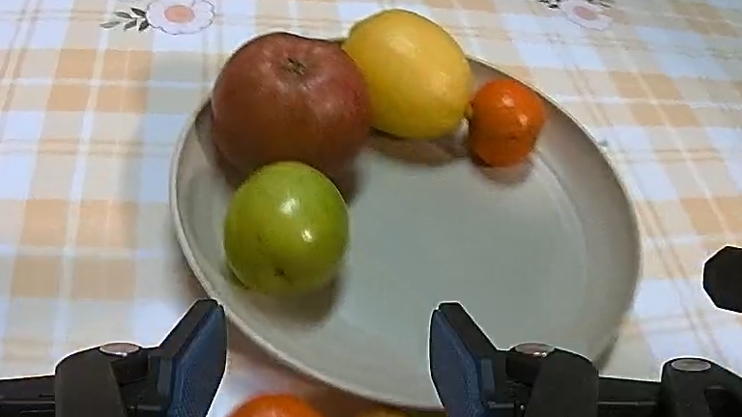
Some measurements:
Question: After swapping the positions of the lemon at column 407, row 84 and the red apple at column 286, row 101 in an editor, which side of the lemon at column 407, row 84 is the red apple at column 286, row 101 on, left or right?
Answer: right

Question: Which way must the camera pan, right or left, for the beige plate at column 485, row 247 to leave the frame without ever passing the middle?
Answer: left

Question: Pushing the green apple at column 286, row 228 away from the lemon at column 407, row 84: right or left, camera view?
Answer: left

